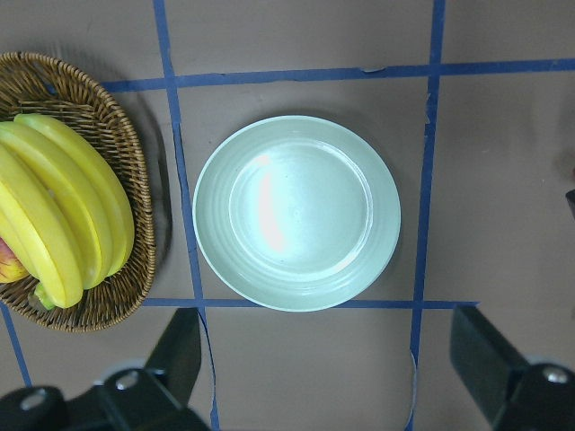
**Question:** Out of the spot at (34, 189) and the spot at (88, 408), which one is the farther away?
**Answer:** The spot at (34, 189), it's more distant.

**Question:** So how far away from us is the spot at (385, 313) in this picture?
**Answer:** Looks like 45.4 cm.

**Question:** Which sits in front relative to the camera, the spot at (512, 92) or the spot at (39, 321)?
**Answer:** The spot at (512, 92) is nearer the lens.

